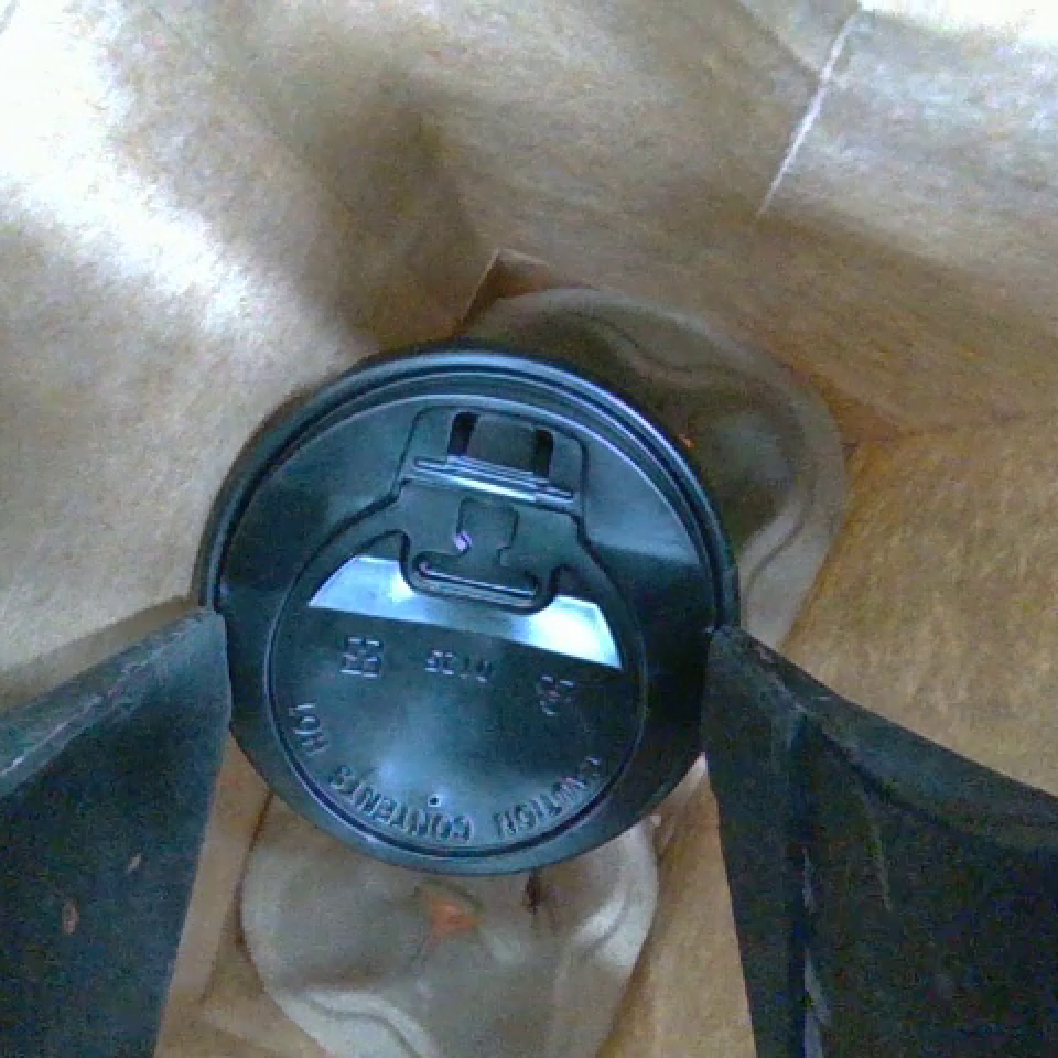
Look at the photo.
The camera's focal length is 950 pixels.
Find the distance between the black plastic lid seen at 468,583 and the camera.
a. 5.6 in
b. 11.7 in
a. 5.6 in
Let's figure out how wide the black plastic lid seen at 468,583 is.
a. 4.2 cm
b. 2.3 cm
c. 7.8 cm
c. 7.8 cm
